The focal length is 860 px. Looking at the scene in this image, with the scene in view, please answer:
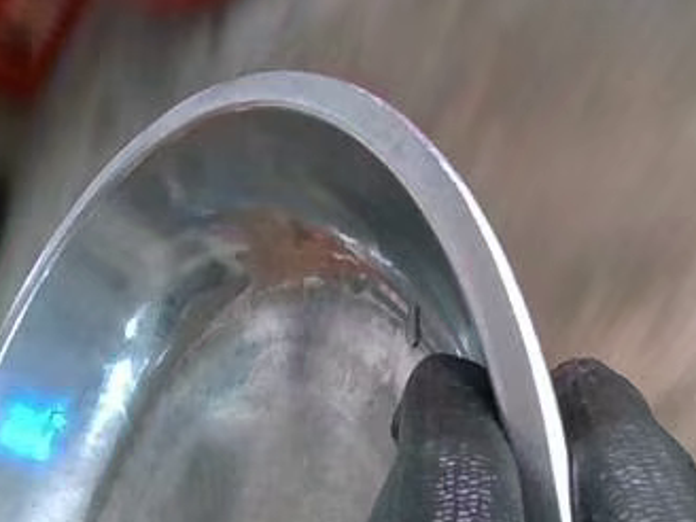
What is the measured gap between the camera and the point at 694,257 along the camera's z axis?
0.447 feet

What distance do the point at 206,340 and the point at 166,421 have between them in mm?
21

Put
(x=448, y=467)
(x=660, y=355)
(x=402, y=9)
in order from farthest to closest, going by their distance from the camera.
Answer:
(x=402, y=9) → (x=660, y=355) → (x=448, y=467)

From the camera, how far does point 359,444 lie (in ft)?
0.454

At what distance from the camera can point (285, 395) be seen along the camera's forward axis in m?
0.160

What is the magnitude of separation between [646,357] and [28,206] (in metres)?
0.387

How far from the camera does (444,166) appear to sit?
96 mm

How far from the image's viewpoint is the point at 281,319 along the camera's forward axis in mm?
167

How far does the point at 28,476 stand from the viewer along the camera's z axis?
0.203m

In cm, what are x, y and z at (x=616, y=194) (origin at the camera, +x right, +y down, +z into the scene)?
(4.9, -1.2, 15.4)

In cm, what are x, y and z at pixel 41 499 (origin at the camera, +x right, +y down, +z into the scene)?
(-7.0, 5.5, 20.3)

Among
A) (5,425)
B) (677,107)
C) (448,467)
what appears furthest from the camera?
(5,425)

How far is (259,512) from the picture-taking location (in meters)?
0.154

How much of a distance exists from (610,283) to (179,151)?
0.079 metres

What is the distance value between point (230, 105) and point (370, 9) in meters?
0.142

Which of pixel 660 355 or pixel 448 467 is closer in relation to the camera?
pixel 448 467

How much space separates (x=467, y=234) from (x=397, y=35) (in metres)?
0.171

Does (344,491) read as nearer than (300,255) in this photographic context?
Yes

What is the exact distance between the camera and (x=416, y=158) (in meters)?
0.101

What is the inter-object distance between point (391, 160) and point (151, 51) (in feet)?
1.087

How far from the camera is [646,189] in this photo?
0.150m

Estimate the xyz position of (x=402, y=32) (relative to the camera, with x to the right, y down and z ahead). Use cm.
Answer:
(1.6, -6.4, 24.7)

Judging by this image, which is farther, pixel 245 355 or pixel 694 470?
pixel 245 355
